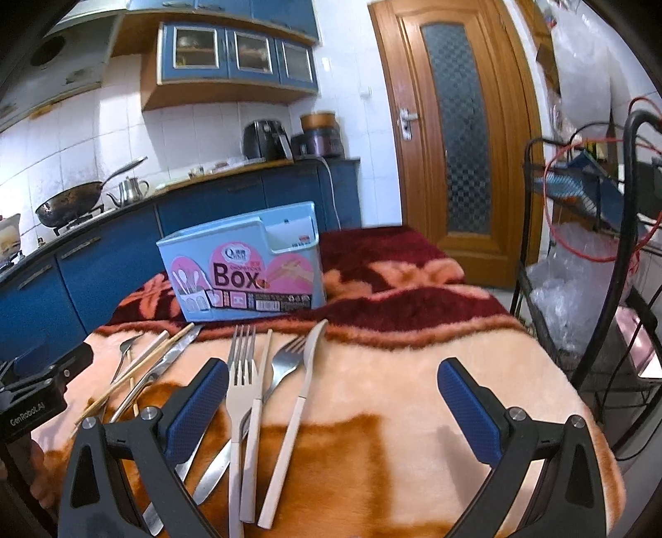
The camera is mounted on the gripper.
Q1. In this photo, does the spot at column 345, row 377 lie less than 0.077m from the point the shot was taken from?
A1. Nope.

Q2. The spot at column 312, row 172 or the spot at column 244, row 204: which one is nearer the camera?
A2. The spot at column 244, row 204.

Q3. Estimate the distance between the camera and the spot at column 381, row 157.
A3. 1.396m.

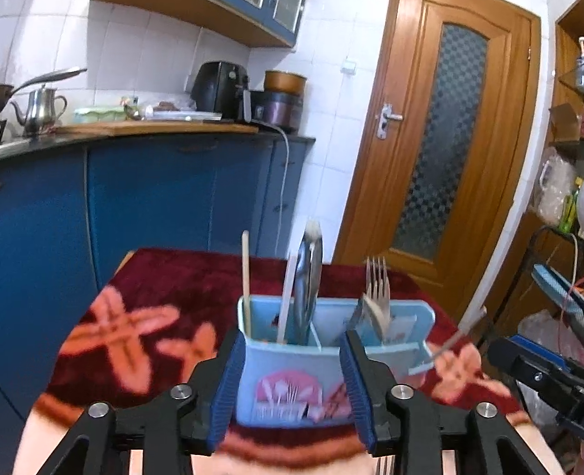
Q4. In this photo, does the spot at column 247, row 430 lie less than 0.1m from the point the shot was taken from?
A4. Nope.

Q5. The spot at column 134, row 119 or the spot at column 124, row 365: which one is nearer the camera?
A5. The spot at column 124, row 365.

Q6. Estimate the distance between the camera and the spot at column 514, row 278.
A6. 0.546m.

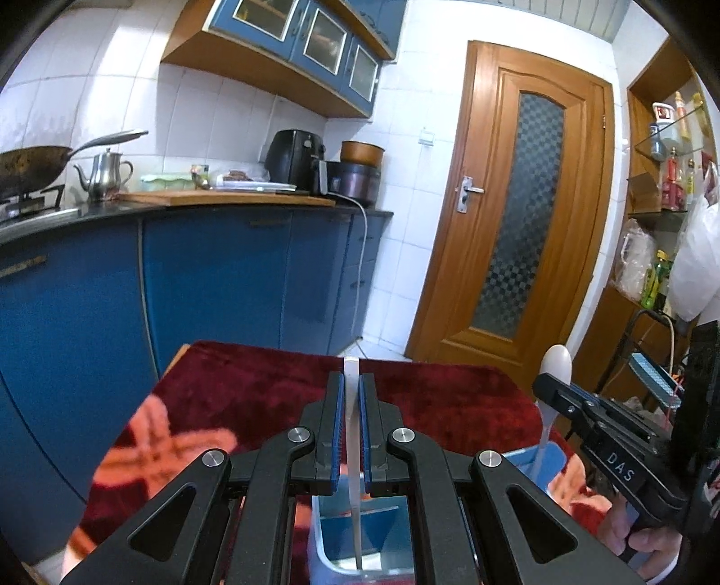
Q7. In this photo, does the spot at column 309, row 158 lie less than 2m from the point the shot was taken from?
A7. Yep.

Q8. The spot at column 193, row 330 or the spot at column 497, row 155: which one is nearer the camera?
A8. The spot at column 193, row 330.

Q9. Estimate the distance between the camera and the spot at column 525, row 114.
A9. 0.905m.

